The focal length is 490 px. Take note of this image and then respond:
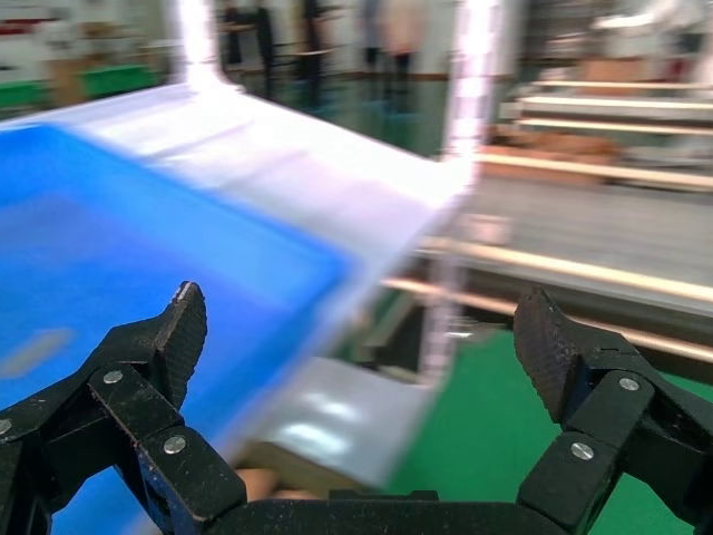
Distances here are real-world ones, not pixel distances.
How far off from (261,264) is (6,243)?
22.5 cm

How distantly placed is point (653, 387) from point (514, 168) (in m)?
1.464

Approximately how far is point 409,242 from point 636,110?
209.0 centimetres

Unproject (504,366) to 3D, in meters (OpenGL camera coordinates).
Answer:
(0.218, -0.146, -0.725)

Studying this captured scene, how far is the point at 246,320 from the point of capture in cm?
37.2

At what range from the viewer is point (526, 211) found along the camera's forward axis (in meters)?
1.206

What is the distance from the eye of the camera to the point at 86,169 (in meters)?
0.463

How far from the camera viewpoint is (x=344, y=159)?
63.3 cm

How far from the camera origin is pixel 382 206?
55.2 centimetres

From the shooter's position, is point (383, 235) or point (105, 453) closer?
point (105, 453)

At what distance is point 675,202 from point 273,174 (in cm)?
112.8

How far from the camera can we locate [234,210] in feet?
1.280

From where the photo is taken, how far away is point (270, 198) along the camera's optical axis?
549 mm

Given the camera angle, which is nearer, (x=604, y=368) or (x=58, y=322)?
(x=604, y=368)

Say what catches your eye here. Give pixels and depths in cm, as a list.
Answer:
- tray [30, 245]: 40.5 cm

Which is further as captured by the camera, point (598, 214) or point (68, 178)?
point (598, 214)

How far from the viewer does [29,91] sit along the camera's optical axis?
2682 mm

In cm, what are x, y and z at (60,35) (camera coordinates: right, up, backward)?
(-211.7, 166.4, -337.1)
